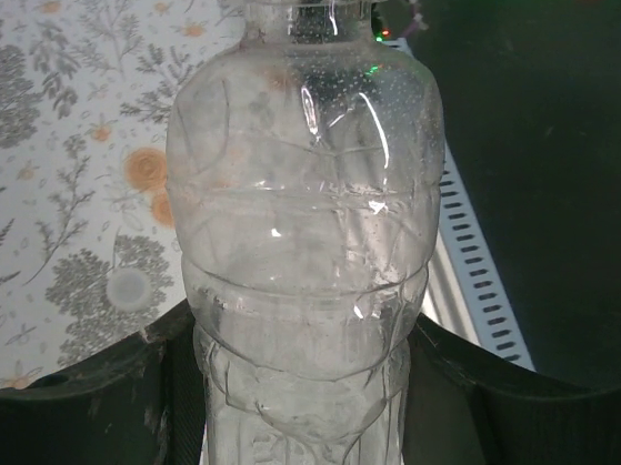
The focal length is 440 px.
The distance between the lens and pixel [339, 224] is 73mm.
The distance between the lens and pixel [492, 251] is 401mm.
The distance between the lens and pixel [298, 455] is 87mm.
The distance between the lens and pixel [291, 305] is 76mm.
The distance between the lens and pixel [530, 293] is 393mm.
The distance between the lens and pixel [56, 248] is 324mm.
The real-world distance between pixel [56, 248] and pixel [298, 455] is approximately 307mm.
Pixel [444, 296] sits 375mm from the camera.
